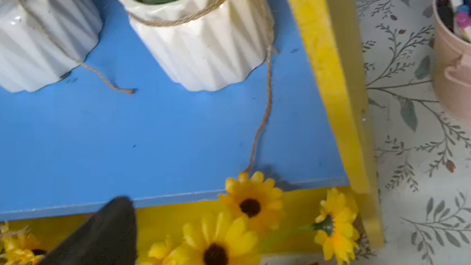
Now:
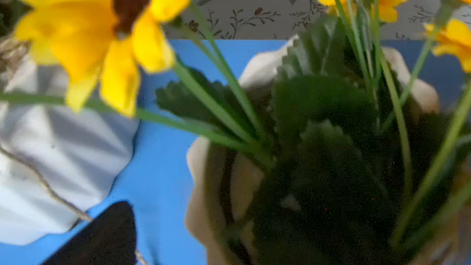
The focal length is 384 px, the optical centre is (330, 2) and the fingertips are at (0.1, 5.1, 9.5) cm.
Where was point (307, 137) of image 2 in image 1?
out of view
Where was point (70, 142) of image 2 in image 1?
[59, 13]
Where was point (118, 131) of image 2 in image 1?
[88, 21]
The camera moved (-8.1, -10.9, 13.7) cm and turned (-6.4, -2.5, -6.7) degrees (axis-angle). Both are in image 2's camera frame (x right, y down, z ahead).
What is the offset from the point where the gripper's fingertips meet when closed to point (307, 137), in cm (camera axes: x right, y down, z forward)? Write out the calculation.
Same point in image 1: out of view, so can't triangulate
Depth by eye ≈ 10.0 cm
Right of the camera ≈ -0.6 cm
Down from the camera ≈ 3.3 cm
From the fingertips = (right, down, depth) - fingertips = (-0.6, 3.3, 10.0) - (0.1, 5.1, 9.5) = (-0.7, -1.8, 0.5) cm
Would closing now pinch that exact spot? maybe
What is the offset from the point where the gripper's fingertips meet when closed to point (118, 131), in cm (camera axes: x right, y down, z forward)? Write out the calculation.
Same point in image 1: (88, 21)
Lens distortion: small
With the camera's turn undone = (88, 21) rotated by (6.4, 2.5, 6.7) degrees = (112, -49)
Parallax in y = -49 - 131 = -180 px
Pixels from centre = -49 - 2 = -51 px
Depth = (focal length * move down - pixels from centre * move ahead) / parallax = (384 * (-10.9) - (-51) * 13.7) / (-180) = (-4185.6 - (-698.7)) / (-180) = -3486.9 / (-180) = 19.4 cm
Right of the camera ≈ -10.7 cm
Down from the camera ≈ 6.1 cm
From the fingertips = (right, down, depth) - fingertips = (-10.7, 6.1, 19.4) - (0.1, 5.1, 9.5) = (-10.8, 1.0, 9.9) cm
Would closing now pinch that exact spot? no
